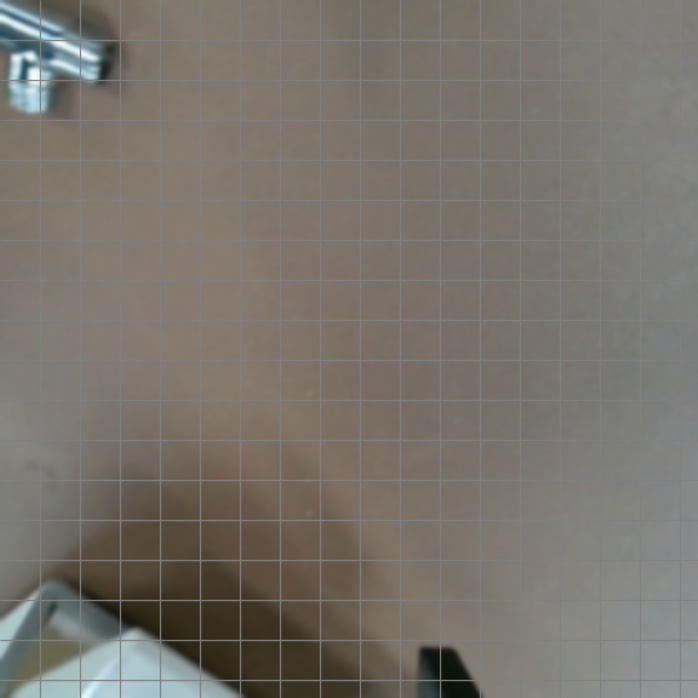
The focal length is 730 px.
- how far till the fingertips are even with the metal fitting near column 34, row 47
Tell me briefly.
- That'd be 114mm.
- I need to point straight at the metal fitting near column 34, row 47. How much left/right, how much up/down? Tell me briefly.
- Roughly 67mm left and 185mm up.
